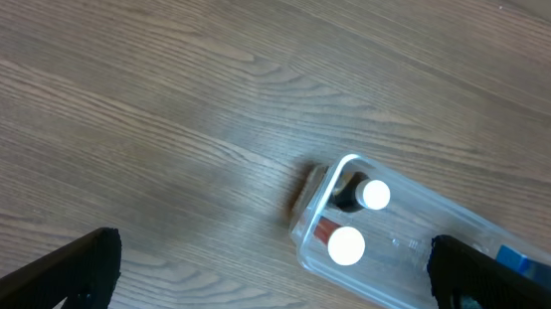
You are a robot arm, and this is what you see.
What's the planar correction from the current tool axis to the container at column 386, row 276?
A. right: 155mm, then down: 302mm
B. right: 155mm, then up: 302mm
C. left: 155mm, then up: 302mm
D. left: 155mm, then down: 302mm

A. right: 155mm, then down: 302mm

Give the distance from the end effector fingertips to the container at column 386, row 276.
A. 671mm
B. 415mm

B. 415mm

